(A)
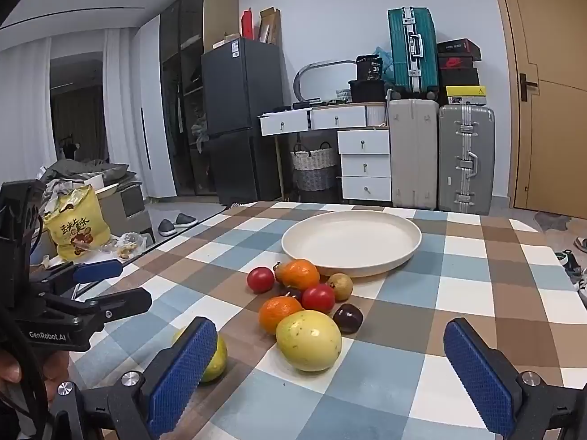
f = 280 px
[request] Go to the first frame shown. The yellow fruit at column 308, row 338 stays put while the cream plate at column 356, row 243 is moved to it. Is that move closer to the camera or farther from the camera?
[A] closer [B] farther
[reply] A
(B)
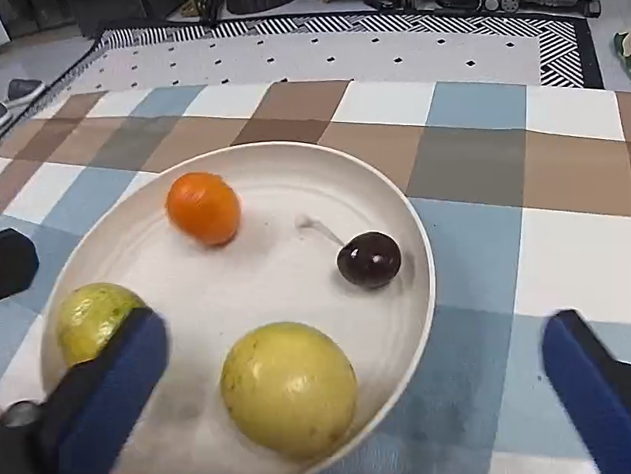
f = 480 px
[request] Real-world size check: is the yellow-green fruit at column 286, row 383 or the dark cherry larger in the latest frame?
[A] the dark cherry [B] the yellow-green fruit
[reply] B
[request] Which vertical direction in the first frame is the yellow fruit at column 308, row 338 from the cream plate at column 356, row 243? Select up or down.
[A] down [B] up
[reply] A
